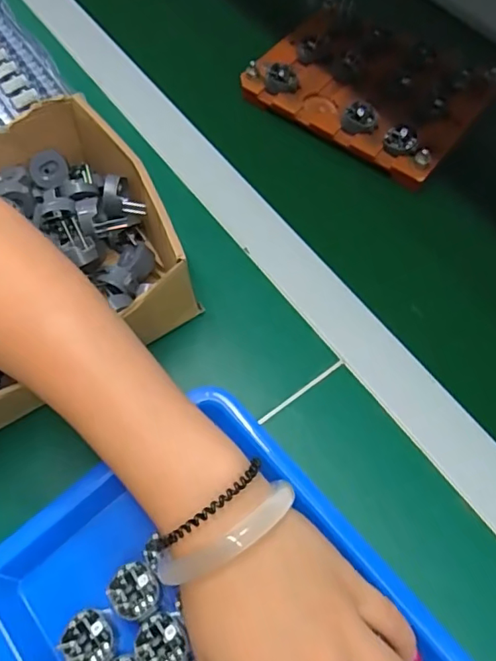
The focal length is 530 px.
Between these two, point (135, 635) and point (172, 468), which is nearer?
point (172, 468)

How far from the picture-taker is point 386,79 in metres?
0.458

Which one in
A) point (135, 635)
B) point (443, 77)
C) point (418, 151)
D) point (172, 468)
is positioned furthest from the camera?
point (443, 77)

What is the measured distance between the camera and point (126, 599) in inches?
11.35

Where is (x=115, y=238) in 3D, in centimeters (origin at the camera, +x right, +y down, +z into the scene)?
(-9.6, -6.7, 38.3)

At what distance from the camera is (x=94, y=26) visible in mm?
522

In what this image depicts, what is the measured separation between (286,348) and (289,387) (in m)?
0.029

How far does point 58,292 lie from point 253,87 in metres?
0.319

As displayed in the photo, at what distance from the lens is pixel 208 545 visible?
0.708ft

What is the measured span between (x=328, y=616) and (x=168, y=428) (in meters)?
0.100

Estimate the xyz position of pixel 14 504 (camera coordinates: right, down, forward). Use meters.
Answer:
(-0.141, 0.105, 0.323)

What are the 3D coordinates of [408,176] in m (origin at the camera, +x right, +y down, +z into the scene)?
(0.127, -0.122, 0.419)

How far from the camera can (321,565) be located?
230 millimetres

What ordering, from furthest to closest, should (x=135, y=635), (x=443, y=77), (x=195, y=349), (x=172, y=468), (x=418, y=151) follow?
(x=443, y=77)
(x=418, y=151)
(x=195, y=349)
(x=135, y=635)
(x=172, y=468)

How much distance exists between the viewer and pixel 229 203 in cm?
40.7

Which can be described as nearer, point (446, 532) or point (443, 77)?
point (446, 532)

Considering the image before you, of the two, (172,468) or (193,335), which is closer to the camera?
(172,468)

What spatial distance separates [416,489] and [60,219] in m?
0.288

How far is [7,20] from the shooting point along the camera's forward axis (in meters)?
0.452

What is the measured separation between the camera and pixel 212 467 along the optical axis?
0.724 ft

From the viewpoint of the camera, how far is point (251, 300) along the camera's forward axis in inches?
14.99

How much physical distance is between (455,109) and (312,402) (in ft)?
0.962

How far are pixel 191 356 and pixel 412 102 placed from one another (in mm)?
294
